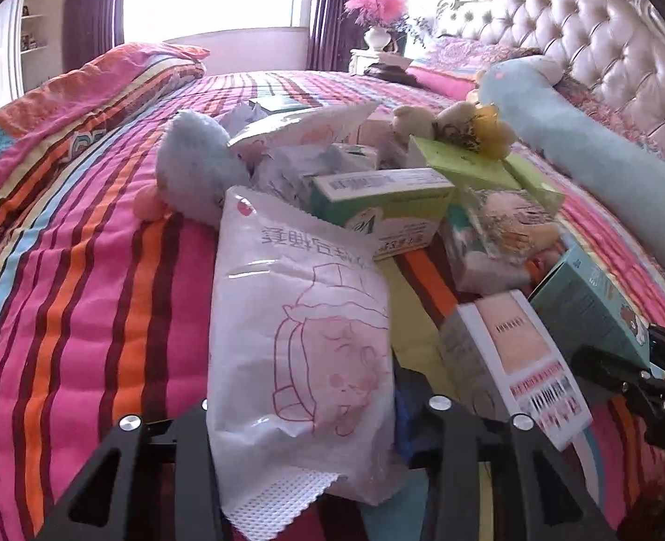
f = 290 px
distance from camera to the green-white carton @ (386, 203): 14 centimetres
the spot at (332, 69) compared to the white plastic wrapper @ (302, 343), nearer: the white plastic wrapper @ (302, 343)
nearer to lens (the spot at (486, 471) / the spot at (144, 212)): the spot at (486, 471)
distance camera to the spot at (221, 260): 9 centimetres
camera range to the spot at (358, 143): 28 centimetres
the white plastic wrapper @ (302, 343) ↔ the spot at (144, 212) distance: 18 centimetres
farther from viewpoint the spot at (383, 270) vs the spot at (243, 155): the spot at (383, 270)
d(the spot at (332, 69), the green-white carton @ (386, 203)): 267 centimetres
